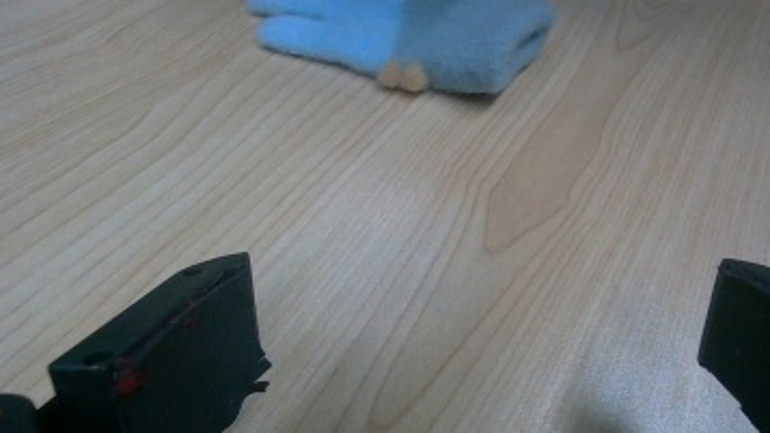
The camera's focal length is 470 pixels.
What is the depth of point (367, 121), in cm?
16.7
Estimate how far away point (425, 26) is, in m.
0.177
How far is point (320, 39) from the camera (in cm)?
18.3
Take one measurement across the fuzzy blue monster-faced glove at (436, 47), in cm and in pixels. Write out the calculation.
Physical size ~ 10.9 cm
Endpoints: (270, 47), (540, 47)
Size in the image = 540 - 270 = 270 px
